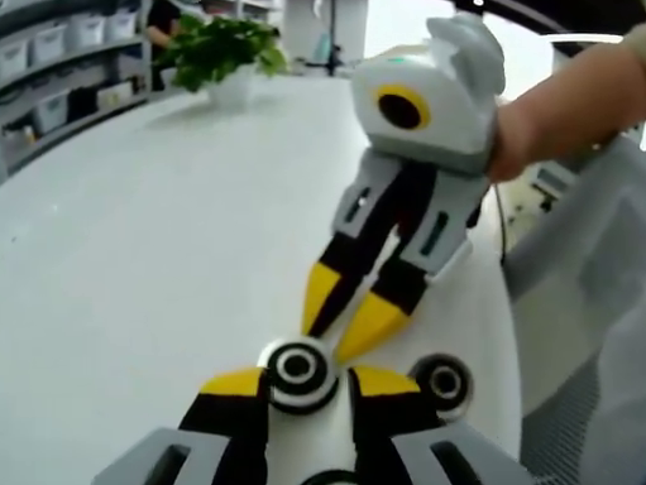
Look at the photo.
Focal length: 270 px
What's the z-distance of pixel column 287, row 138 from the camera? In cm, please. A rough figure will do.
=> Along the camera's viewing axis, pixel column 287, row 138 is 45 cm out.
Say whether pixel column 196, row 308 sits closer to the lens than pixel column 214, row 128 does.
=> Yes
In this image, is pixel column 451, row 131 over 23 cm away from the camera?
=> No
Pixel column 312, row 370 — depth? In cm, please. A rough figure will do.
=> The z-distance from the camera to pixel column 312, row 370 is 12 cm.
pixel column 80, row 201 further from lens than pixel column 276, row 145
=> No
